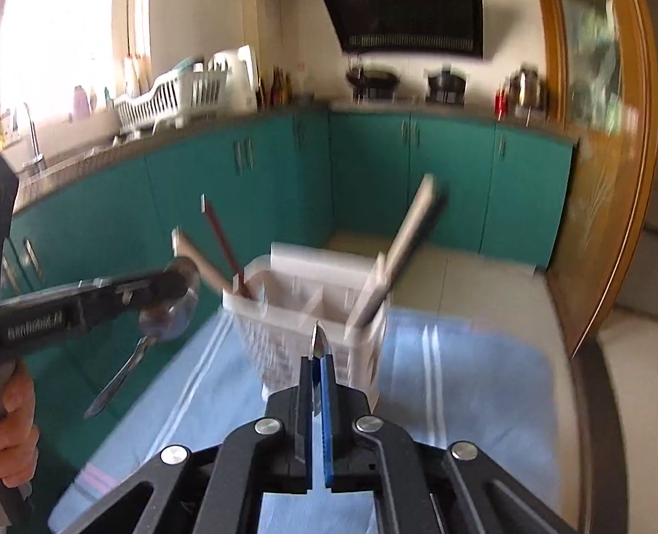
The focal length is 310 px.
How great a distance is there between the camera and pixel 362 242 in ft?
5.655

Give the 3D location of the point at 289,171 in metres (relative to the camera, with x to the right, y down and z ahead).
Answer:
(-0.158, -0.395, 1.216)

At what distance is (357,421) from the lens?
0.079 meters

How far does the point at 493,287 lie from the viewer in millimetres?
1338

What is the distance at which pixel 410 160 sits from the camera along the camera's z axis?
1.433 metres

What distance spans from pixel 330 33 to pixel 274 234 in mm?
1482

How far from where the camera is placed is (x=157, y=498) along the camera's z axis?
0.044 meters

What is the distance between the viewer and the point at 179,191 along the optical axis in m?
0.718

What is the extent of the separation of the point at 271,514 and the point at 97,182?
2.148ft

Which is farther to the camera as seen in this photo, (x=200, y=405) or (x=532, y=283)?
(x=532, y=283)

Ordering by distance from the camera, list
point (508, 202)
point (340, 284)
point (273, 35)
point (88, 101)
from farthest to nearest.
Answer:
point (273, 35) → point (508, 202) → point (88, 101) → point (340, 284)

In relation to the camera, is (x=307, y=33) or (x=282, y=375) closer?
(x=282, y=375)

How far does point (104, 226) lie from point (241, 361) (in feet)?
1.443

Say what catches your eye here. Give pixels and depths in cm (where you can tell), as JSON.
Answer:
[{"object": "white dish rack", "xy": [162, 100], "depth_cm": 74.4}, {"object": "metal spoon", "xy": [314, 335]}, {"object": "white lattice utensil basket", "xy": [302, 313]}, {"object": "blue striped towel", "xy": [472, 387], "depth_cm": 33.5}]

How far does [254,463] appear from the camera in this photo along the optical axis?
0.199 ft

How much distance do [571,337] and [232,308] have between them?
1312 millimetres

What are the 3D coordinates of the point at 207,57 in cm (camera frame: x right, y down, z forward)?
(-60.7, -109.4, 121.5)

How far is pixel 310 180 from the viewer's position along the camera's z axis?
140.2 centimetres
